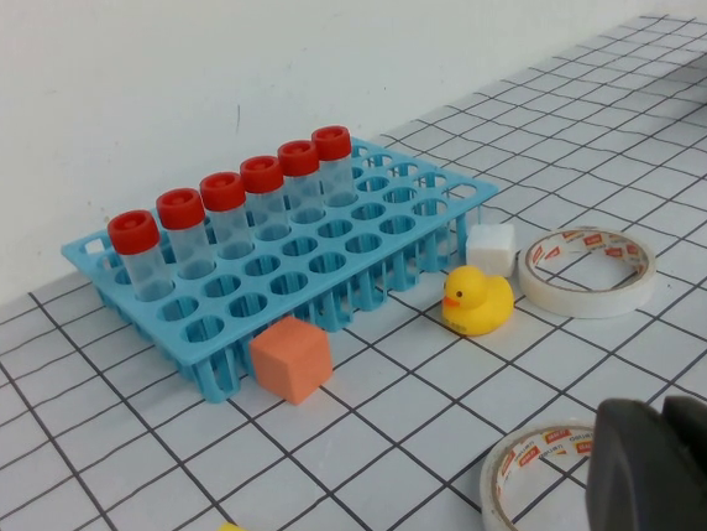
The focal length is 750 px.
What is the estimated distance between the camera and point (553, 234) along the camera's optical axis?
0.554 m

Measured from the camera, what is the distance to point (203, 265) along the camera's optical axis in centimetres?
49.8

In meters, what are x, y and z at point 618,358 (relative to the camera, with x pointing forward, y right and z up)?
(0.455, 0.160, -0.056)

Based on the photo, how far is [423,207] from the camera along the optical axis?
1.822ft

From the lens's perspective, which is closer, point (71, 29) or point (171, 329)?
point (171, 329)

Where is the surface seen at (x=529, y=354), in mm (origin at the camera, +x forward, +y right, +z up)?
(469, 110, -56)

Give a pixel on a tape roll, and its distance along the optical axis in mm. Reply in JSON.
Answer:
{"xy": [540, 440], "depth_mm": 374}

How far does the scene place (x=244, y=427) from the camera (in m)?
0.442

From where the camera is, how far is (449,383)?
454 millimetres

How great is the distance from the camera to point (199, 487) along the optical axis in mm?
407

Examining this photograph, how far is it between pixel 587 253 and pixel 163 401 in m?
0.317

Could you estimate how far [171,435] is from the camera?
44.5 cm

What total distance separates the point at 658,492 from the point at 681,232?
53.3 cm

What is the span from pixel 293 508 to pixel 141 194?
13.81 inches

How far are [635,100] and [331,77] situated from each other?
33.1cm

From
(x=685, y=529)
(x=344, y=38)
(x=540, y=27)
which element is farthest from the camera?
(x=540, y=27)

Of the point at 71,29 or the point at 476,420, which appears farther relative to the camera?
the point at 71,29

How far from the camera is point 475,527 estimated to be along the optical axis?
0.364 m
